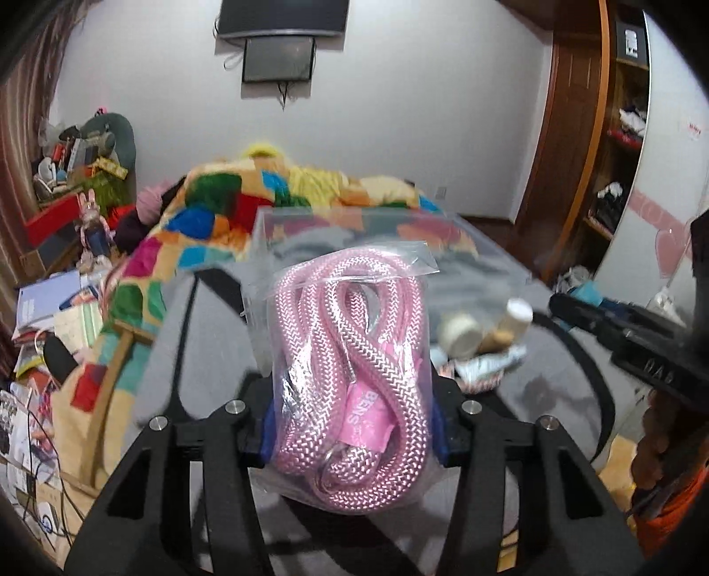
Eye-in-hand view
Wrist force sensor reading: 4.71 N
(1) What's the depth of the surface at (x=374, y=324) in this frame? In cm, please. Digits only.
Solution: 10.4
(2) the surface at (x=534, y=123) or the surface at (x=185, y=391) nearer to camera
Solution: surface at (x=185, y=391)
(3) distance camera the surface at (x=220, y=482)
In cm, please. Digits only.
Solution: 4.6
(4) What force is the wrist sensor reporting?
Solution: The wrist force sensor is reporting 4.71 N.
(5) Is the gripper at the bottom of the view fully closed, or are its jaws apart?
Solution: Its jaws are apart, with a wrapped item between them.
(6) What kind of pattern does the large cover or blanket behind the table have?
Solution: It has a patchwork of blocks in many colours, including green, red, blue, orange and yellow.
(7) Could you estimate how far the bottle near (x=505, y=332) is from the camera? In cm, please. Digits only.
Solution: 20.9
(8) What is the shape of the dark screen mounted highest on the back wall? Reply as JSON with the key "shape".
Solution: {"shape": "rectangular"}
